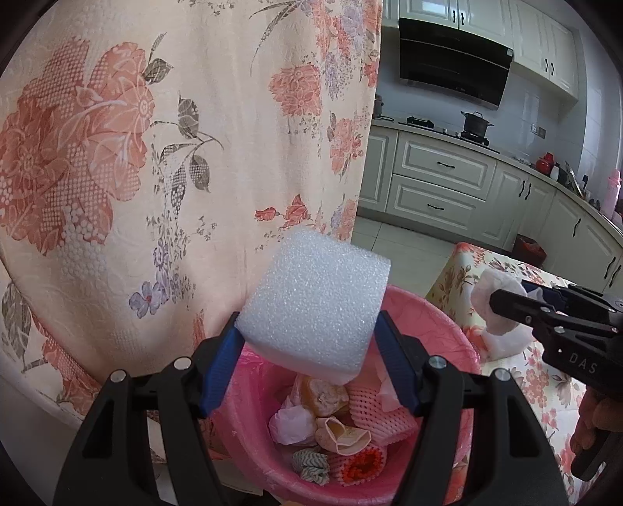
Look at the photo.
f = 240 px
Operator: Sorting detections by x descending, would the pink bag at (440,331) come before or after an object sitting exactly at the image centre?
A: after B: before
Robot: B
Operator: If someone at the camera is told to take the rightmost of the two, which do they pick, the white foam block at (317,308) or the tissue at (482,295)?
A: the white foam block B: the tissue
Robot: B
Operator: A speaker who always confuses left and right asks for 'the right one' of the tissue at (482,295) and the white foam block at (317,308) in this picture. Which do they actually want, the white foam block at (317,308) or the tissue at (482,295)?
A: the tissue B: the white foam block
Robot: B
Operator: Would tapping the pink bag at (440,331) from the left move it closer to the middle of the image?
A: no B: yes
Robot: A
